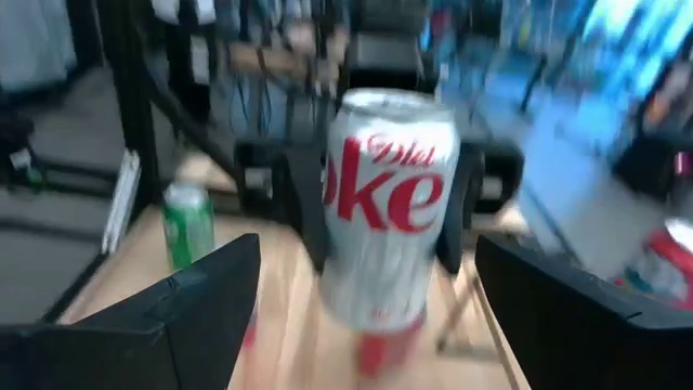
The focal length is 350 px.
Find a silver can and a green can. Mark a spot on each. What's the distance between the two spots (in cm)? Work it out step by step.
Silver can: pixel (393, 139), depth ≈ 15.1 cm
Green can: pixel (188, 215), depth ≈ 47.3 cm
Offset in the image plane ≈ 23.7 cm
Depth offset = 47.3 - 15.1 = 32.2 cm
Straight-line distance = √(offset in the image plane² + depth offset²) = √(23.7² + 32.2²) = 40.0 cm
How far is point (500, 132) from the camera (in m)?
3.475
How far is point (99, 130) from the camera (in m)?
2.434
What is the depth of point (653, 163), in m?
2.761
